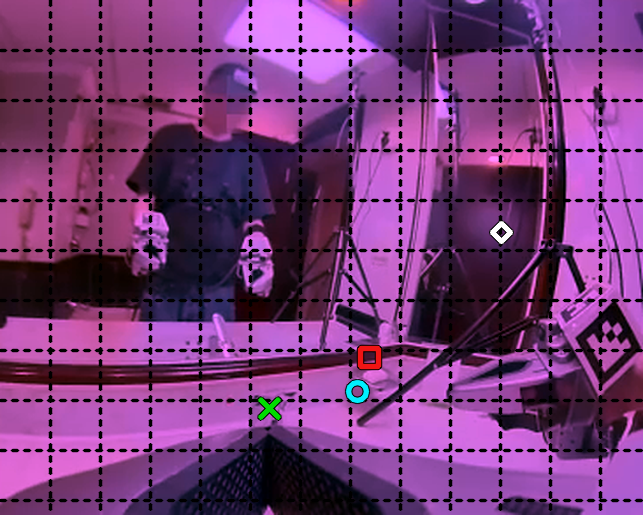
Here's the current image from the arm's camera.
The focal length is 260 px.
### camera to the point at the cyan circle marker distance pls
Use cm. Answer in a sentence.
The range from the camera to the point at the cyan circle marker is 57.9 centimeters.

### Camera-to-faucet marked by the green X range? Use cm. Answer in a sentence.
Looking through the camera, the faucet marked by the green X is about 34.0 centimeters away.

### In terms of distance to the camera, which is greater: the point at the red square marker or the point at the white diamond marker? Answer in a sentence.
Seen from the camera, of the point at the red square marker and the point at the white diamond marker the further one is the point at the white diamond marker.

